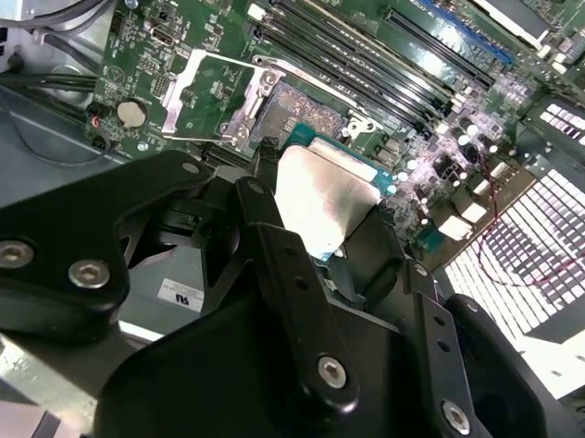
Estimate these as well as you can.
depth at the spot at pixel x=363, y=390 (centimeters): 6.9
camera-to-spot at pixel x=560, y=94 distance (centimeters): 23.6
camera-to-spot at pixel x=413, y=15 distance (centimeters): 23.3
